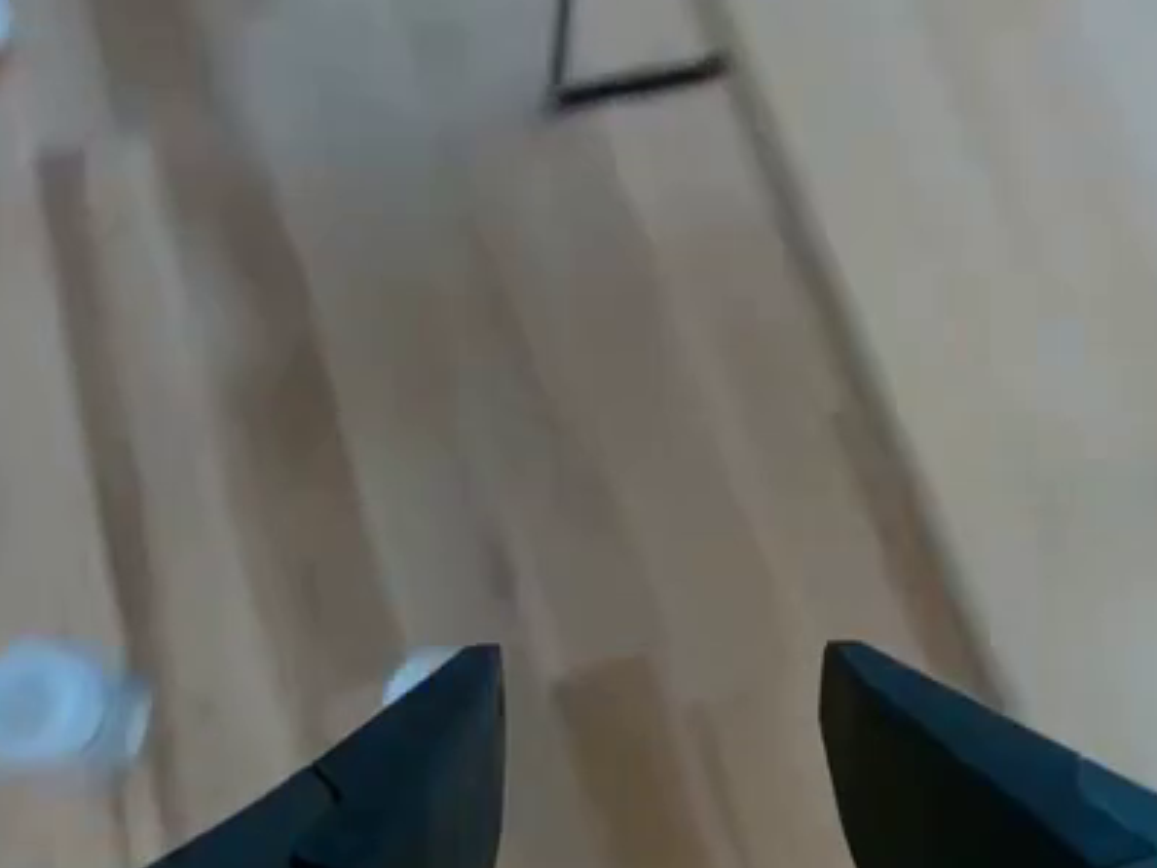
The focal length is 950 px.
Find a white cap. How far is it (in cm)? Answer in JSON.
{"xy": [39, 694], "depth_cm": 30.5}
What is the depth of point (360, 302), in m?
0.36
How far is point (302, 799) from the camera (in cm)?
6.8
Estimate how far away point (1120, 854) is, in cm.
6.0
